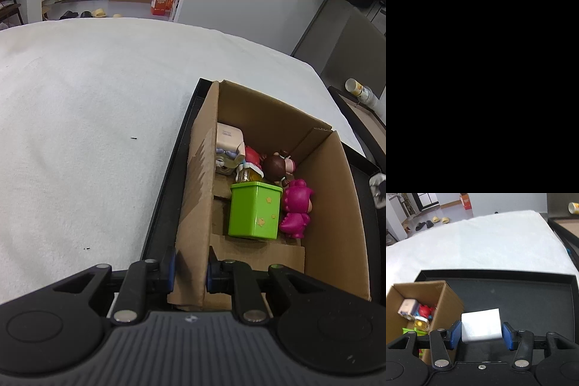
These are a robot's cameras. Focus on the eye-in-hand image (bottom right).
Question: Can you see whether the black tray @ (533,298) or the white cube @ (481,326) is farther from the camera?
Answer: black tray

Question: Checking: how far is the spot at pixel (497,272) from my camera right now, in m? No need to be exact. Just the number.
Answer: 0.30

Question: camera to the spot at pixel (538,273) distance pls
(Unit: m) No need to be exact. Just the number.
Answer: 0.27

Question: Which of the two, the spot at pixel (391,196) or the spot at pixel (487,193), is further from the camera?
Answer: spot at pixel (391,196)

